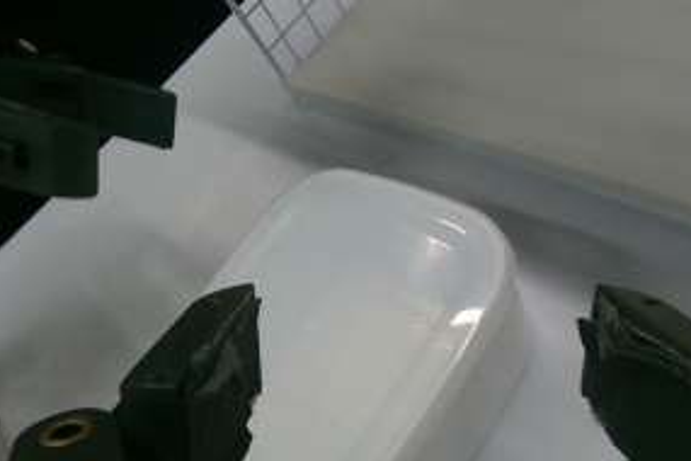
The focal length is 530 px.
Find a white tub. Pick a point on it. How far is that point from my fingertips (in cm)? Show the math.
Where the fingertips would meet: pixel (419, 321), depth ≈ 11.2 cm
White tub: pixel (377, 263), depth ≈ 18.2 cm
Forward = object depth − fingertip depth = 18.2 − 11.2 = 7.0 cm
Right of the fingertips ≈ -0.9 cm
Down from the fingertips ≈ -1.6 cm
Straight-line distance = √(forward² + right² + down²) = √(7.0² + (-0.9)² + (-1.6)²) = 7.2 cm
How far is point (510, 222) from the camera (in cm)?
24.6
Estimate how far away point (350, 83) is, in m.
0.329
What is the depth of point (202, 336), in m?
0.081
